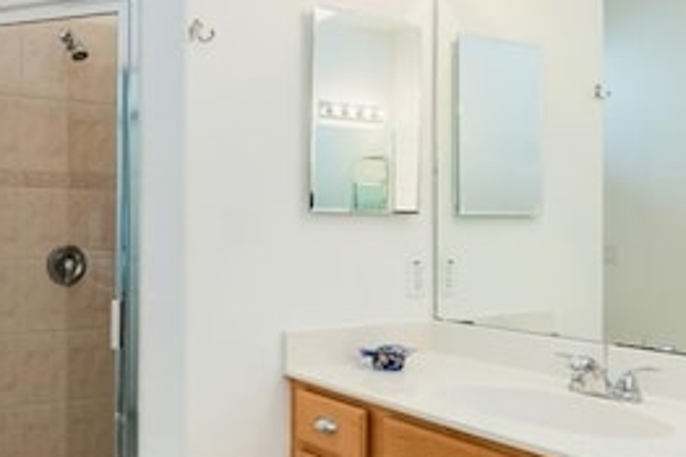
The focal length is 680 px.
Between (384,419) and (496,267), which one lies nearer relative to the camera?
(384,419)

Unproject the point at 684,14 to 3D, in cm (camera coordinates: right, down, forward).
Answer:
(70, -46, 174)

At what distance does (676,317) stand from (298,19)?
111 cm

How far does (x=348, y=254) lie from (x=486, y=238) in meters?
0.41

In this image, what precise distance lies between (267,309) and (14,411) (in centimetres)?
109

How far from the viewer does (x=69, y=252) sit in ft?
6.71

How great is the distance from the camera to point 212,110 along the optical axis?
5.37 ft

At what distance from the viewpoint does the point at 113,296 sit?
1.74 m

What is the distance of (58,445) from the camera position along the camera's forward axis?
211 centimetres

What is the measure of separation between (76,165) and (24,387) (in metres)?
0.80

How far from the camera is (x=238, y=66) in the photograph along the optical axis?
1.69 meters

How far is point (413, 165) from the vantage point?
208 centimetres

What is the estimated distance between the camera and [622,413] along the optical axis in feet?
5.17

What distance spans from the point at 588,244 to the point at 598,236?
1.3 inches

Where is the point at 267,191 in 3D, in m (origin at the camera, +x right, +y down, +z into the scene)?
(-0.21, -0.09, 1.73)

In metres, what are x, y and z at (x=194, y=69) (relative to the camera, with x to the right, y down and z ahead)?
(-0.37, -0.38, 1.60)

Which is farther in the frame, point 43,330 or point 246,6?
point 43,330

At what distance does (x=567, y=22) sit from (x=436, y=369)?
3.10ft

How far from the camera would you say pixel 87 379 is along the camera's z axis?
6.68ft

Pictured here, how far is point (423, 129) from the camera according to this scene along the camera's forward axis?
2.12m

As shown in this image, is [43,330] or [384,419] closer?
[384,419]
